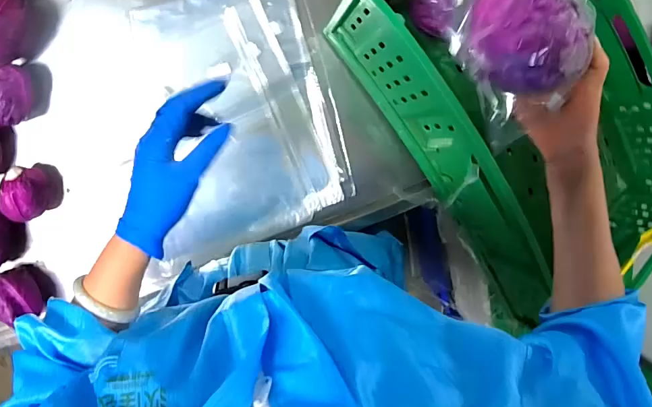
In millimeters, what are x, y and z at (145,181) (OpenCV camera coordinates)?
(-152, -18, 329)

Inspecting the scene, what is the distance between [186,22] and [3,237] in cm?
43.8

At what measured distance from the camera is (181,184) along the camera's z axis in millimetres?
332

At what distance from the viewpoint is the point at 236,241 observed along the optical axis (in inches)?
25.12

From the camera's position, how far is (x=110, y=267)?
32.2 centimetres

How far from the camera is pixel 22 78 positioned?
1.485 feet

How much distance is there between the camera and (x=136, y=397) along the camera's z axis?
21.7 centimetres

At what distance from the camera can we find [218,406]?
196 millimetres

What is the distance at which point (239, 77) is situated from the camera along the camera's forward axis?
56.5cm

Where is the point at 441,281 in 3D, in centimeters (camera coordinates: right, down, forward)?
(38.5, 25.5, 131.8)

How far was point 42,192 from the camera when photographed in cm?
50.0

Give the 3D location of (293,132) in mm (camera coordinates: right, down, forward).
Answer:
(-48, -105, 610)

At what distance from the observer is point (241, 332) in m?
0.271

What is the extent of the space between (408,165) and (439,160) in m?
0.139
